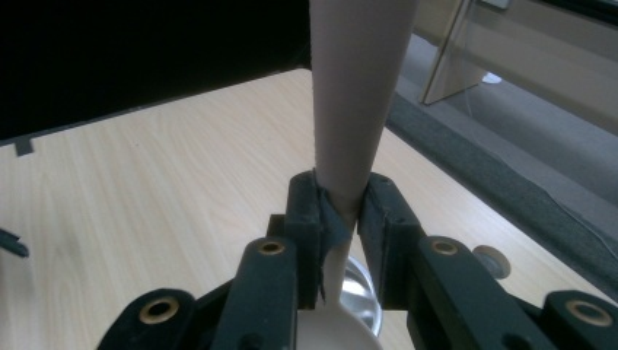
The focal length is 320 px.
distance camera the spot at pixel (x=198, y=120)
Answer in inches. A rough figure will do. 22
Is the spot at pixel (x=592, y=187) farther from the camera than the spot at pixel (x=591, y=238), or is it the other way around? spot at pixel (x=592, y=187)
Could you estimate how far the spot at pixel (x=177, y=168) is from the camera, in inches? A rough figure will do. 19
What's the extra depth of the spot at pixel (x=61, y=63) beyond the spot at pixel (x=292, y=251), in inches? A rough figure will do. 20
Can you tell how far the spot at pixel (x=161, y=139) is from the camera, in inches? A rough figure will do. 21
